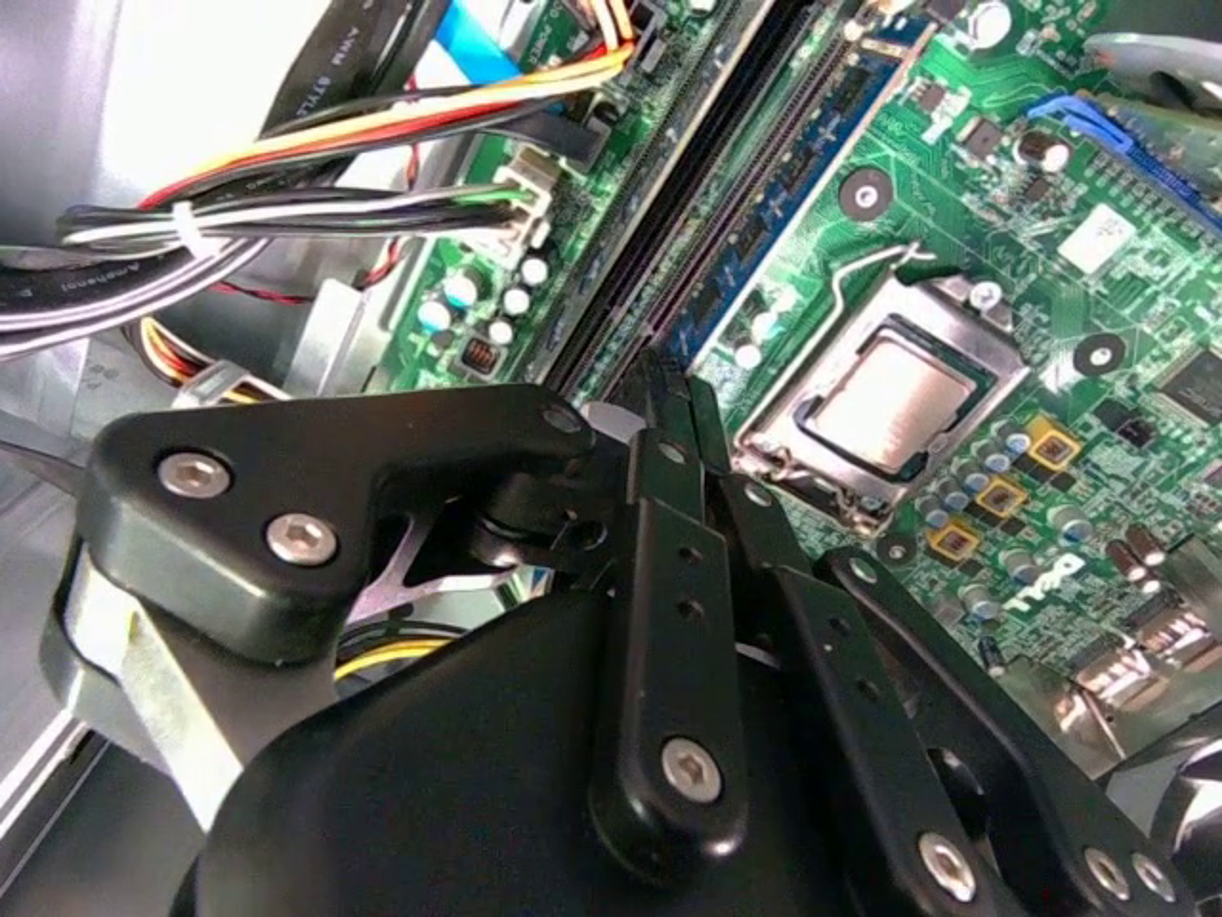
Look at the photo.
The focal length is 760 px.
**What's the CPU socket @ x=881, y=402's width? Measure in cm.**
6.5 cm

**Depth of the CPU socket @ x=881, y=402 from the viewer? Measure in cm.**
19.2 cm

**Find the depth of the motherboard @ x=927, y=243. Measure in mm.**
175 mm

